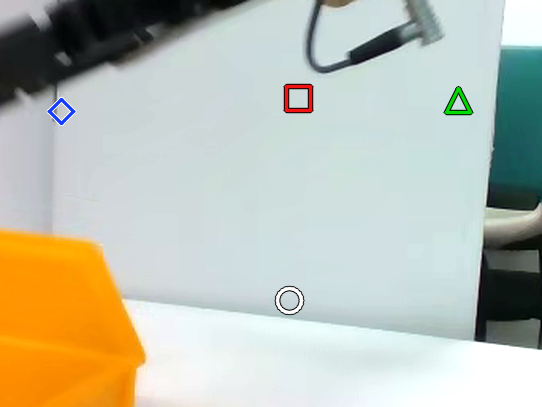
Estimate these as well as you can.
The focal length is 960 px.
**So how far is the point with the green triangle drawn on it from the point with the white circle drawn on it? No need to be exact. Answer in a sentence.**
The 3D distance between the point with the green triangle drawn on it and the point with the white circle drawn on it comes to 23 cm.

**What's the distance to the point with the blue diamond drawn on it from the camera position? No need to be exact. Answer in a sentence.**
The camera is separated from the point with the blue diamond drawn on it by 89 cm.

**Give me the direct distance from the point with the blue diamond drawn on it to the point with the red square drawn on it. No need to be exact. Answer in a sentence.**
Going straight from the point with the blue diamond drawn on it to the point with the red square drawn on it covers 22 cm.

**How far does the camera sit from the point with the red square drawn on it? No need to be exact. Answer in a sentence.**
From the viewpoint of this photo, the point with the red square drawn on it is 84 cm away.

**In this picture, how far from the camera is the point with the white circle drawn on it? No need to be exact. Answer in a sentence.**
The depth of the point with the white circle drawn on it is 87 cm.

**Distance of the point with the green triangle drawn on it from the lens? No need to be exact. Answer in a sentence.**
The estimated depth of the point with the green triangle drawn on it from the camera is 80 cm.

